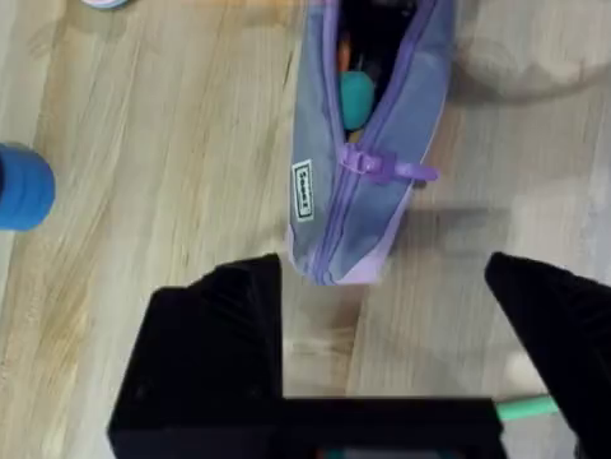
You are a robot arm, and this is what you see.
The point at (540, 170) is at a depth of 338 mm.
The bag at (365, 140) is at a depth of 269 mm.
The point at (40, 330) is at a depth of 400 mm.
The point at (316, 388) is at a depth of 354 mm.
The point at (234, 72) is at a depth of 384 mm.
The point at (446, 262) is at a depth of 344 mm.
